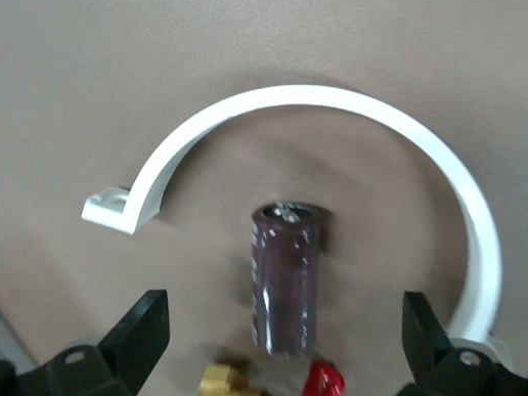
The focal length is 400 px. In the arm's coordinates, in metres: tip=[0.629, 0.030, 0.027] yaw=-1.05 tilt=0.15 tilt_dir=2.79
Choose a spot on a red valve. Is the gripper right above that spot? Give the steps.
Red valve: pixel (325, 384)
Spot straight below the gripper: (285, 312)
Error right in the picture ≈ 0.017 m
Error up in the picture ≈ -0.039 m
Picture right, in the arm's axes = (cos(yaw), sin(yaw)) = (cos(-1.05), sin(-1.05)) = (0.498, -0.867)
Picture up, in the arm's axes = (-sin(yaw), cos(yaw)) = (0.867, 0.498)
Move = error right × picture right + error up × picture up = 0.017 × (0.498, -0.867) + (-0.039) × (0.867, 0.498) = (-0.025, -0.034) m
New position = tip + move = (0.629, 0.030) + (-0.025, -0.034) = (0.604, -0.004) m
Length of the move = √((-0.025)² + (-0.034)²) = 0.042 m
Lined up (within 0.02 m)? 0.042 ≥ 0.02, so no
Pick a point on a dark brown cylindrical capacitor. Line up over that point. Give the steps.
Dark brown cylindrical capacitor: pixel (284, 227)
Spot straight below the gripper: (285, 312)
Error right in the picture ≈ 0.001 m
Error up in the picture ≈ 0.036 m
Picture right, in the arm's axes = (cos(yaw), sin(yaw)) = (cos(-1.05), sin(-1.05)) = (0.498, -0.867)
Picture up, in the arm's axes = (-sin(yaw), cos(yaw)) = (0.867, 0.498)
Move = error right × picture right + error up × picture up = 0.001 × (0.498, -0.867) + 0.036 × (0.867, 0.498) = (0.032, 0.017) m
New position = tip + move = (0.629, 0.030) + (0.032, 0.017) = (0.661, 0.047) m
Length of the move = √(0.032² + 0.017²) = 0.036 m
Lined up before moving (within 0.02 m)? 0.036 ≥ 0.02, so no
